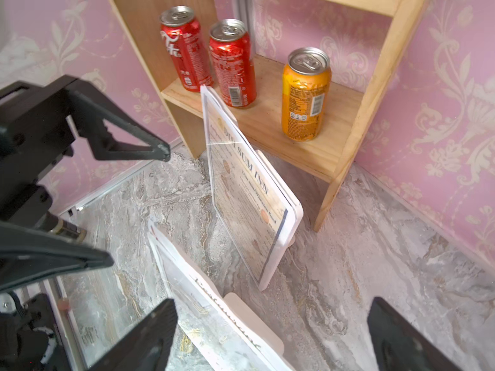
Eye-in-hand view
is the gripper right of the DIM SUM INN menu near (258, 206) Yes
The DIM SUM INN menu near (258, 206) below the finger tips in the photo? No.
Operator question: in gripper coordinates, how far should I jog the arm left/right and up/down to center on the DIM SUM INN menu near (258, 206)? Shift 2 cm to the left and 6 cm down.
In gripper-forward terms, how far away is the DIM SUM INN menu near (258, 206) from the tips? The DIM SUM INN menu near (258, 206): 18 cm.
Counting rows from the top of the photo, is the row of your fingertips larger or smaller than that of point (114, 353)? The row number is smaller for the fingertips.
